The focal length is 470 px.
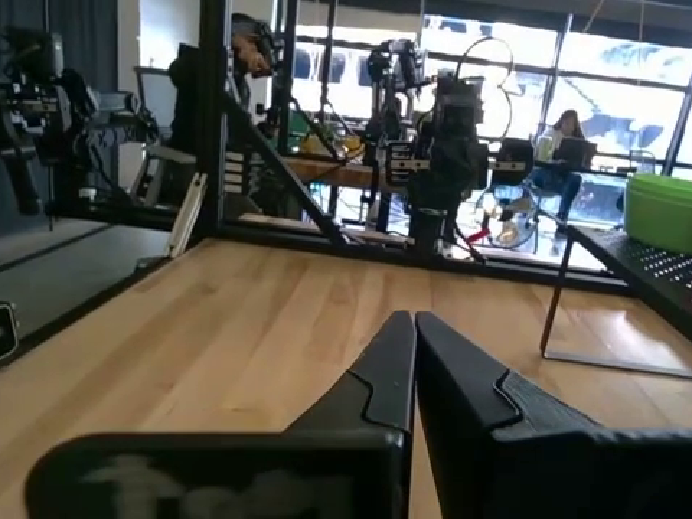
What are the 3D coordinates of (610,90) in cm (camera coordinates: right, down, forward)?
(248.2, -159.1, 420.6)

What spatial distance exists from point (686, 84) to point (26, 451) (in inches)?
209.64

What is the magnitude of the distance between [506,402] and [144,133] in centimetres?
104.4

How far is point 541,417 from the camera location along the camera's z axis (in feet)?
0.197

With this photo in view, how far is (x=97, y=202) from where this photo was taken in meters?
0.835

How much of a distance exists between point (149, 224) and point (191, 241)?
0.101 meters

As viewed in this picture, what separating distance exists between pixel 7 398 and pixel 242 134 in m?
0.487

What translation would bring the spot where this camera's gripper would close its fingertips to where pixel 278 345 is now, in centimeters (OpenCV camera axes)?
(-8.6, 7.0, 38.0)

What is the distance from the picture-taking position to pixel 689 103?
4.108 metres

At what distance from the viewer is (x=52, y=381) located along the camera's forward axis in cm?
39.7

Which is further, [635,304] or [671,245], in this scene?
[635,304]

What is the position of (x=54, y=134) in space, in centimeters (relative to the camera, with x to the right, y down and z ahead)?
(-46.0, -19.7, 76.9)

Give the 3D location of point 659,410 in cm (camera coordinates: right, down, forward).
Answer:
(30.8, 14.8, 43.6)

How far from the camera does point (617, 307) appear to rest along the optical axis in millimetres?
687

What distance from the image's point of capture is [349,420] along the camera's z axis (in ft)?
0.200

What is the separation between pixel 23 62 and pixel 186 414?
624 millimetres

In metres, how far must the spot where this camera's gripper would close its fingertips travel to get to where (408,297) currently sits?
0.546

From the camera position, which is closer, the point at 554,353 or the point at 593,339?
the point at 554,353

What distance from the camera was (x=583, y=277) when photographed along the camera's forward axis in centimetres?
76.1

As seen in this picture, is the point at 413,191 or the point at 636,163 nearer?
the point at 413,191

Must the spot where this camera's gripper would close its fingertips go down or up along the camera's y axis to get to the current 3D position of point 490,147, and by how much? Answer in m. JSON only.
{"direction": "up", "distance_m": 0.166}

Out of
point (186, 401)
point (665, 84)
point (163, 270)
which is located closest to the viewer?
point (186, 401)

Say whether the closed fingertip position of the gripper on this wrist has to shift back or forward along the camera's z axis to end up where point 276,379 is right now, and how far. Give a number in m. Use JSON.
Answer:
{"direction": "forward", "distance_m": 0.320}

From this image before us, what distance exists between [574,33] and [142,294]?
4815mm

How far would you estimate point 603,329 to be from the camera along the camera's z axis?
1.988ft

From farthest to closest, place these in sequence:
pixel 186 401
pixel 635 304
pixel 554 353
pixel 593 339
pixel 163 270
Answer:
pixel 635 304, pixel 163 270, pixel 593 339, pixel 554 353, pixel 186 401

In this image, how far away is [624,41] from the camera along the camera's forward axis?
4.102 meters
